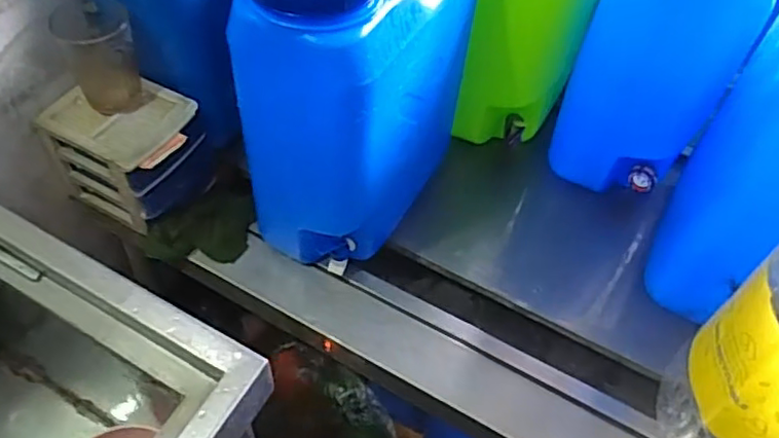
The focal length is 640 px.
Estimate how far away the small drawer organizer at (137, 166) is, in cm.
86.8
